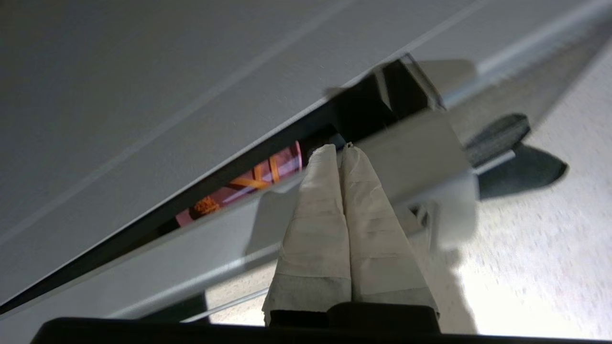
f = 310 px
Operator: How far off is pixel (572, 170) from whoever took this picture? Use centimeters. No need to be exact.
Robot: 33
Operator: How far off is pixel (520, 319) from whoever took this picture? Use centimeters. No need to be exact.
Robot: 31
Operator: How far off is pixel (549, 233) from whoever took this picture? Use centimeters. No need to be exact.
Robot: 32
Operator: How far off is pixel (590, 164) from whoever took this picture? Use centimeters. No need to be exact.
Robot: 32
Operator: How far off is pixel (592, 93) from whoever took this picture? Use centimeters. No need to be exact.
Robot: 34
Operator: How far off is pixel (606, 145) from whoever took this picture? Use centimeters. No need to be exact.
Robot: 32
